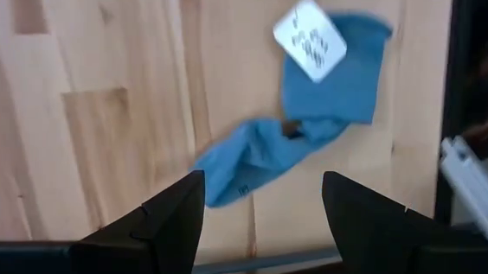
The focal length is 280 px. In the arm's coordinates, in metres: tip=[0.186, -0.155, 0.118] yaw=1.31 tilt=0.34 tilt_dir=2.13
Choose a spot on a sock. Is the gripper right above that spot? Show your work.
Sock: at (301, 128)
Where the gripper would land: (217, 147)
Error right in the image ≈ 0.068 m
Error up in the image ≈ 0.015 m
Image right, in the arm's axes = (cos(yaw), sin(yaw)) = (cos(1.31), sin(1.31)) = (0.258, 0.966)
Image up, in the arm's axes = (-sin(yaw), cos(yaw)) = (-0.966, 0.258)
Move = error right × image right + error up × image up = 0.068 × (0.258, 0.966) + 0.015 × (-0.966, 0.258) = (0.003, 0.070) m
Goal = tip + move = (0.186, -0.155) + (0.003, 0.070) = (0.189, -0.085) m
Distance to move = √(0.003² + 0.070²) = 0.070 m
Lined up (within 0.02 m)? 0.070 ≥ 0.02, so no
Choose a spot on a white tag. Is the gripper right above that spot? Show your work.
White tag: at (310, 40)
Where the gripper would land: (217, 147)
Error right in the image ≈ 0.068 m
Error up in the image ≈ 0.082 m
Image right, in the arm's axes = (cos(yaw), sin(yaw)) = (cos(1.31), sin(1.31)) = (0.258, 0.966)
Image up, in the arm's axes = (-sin(yaw), cos(yaw)) = (-0.966, 0.258)
Move = error right × image right + error up × image up = 0.068 × (0.258, 0.966) + 0.082 × (-0.966, 0.258) = (-0.062, 0.087) m
Goal = tip + move = (0.186, -0.155) + (-0.062, 0.087) = (0.124, -0.068) m
Distance to move = √((-0.062)² + 0.087²) = 0.107 m
Lined up (within 0.02 m)? 0.107 ≥ 0.02, so no
